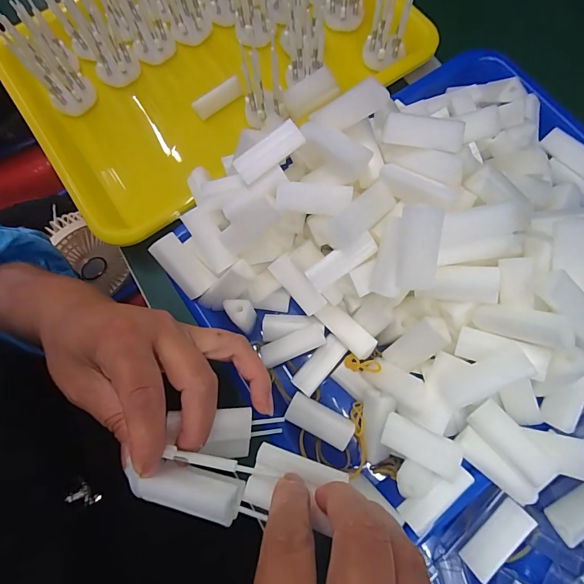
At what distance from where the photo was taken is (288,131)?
22.6 centimetres

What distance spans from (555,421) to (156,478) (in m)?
0.227

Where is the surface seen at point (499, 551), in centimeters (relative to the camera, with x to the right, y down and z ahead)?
(11.8, 14.7, 21.4)

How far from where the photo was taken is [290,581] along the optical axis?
0.124 meters

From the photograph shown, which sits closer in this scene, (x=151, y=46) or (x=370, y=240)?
(x=370, y=240)

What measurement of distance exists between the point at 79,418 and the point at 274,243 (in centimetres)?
17.0

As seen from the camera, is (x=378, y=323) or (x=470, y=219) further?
(x=378, y=323)

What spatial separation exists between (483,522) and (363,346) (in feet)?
0.404

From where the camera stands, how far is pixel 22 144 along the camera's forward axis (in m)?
0.727

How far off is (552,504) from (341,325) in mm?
162

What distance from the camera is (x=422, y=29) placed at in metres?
0.317

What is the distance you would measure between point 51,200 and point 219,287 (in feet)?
1.869

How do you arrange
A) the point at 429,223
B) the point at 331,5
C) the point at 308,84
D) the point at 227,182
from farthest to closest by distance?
the point at 331,5 > the point at 308,84 > the point at 227,182 > the point at 429,223

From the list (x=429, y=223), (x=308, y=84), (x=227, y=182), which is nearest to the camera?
(x=429, y=223)

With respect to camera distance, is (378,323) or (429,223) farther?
(378,323)

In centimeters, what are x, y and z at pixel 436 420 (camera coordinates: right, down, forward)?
(8.4, 7.4, 21.8)

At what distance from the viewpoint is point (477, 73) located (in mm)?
312

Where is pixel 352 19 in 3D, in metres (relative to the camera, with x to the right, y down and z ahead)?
(0.059, -0.262, 0.352)

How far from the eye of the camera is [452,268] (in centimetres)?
22.3

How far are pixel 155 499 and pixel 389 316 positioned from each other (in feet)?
0.539

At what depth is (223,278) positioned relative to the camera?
248mm

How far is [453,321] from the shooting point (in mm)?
224

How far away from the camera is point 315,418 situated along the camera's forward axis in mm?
253
